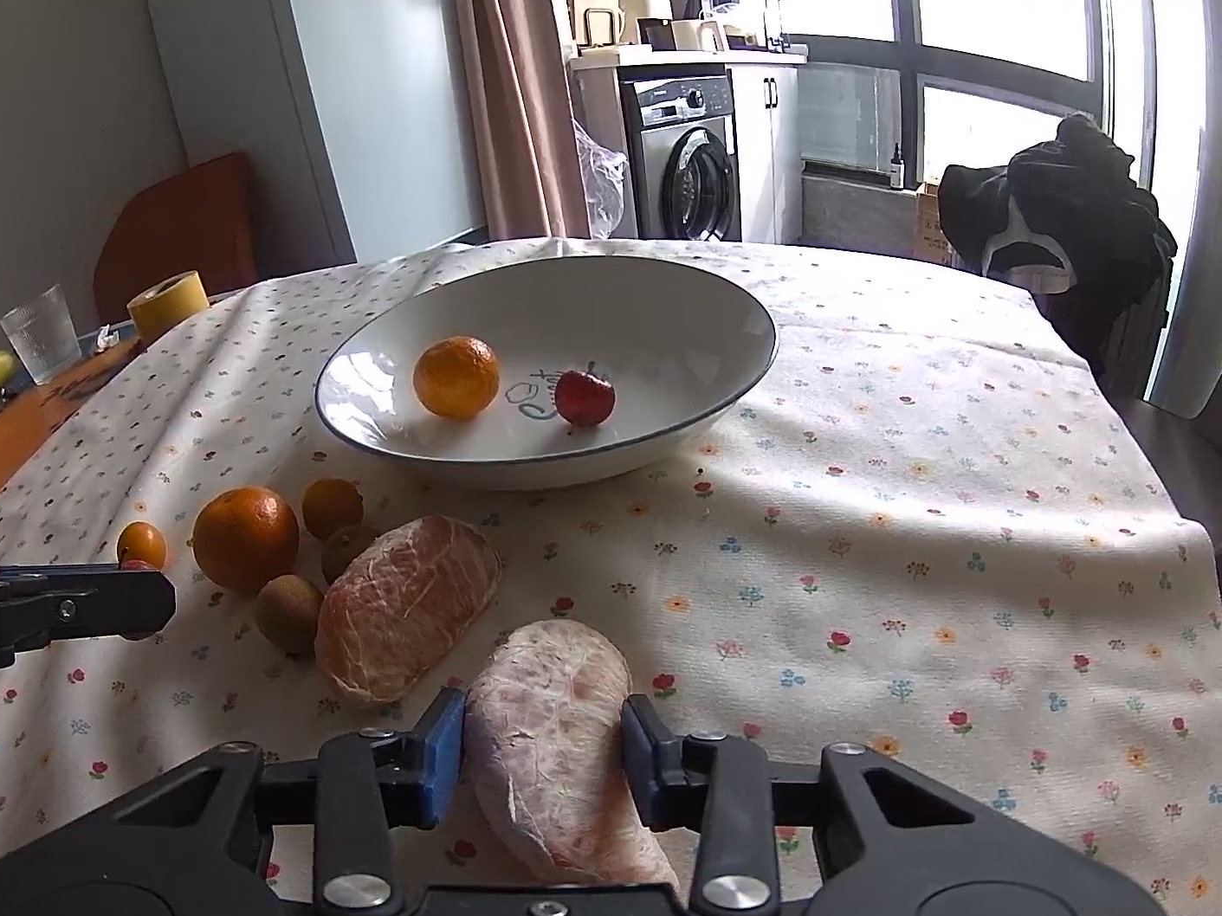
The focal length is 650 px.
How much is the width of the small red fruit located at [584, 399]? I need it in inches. 1.0 inches
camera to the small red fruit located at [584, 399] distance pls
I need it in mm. 262 millimeters
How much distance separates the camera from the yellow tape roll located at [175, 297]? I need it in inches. 19.9 inches
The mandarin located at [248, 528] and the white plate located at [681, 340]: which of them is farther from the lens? The white plate
